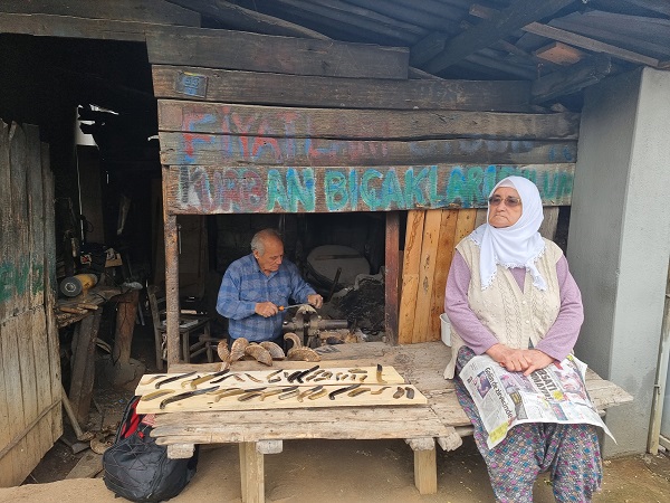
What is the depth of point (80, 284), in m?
2.81
